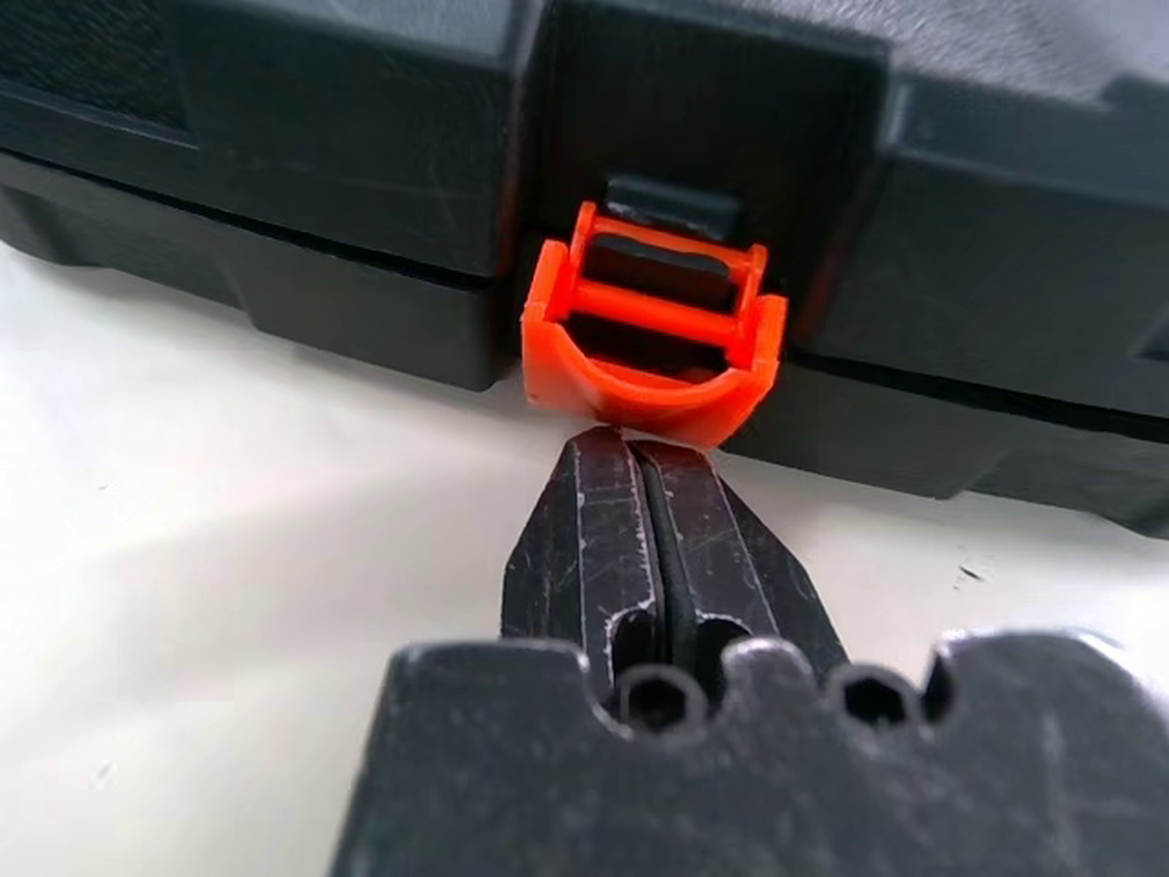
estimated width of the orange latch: 27 millimeters
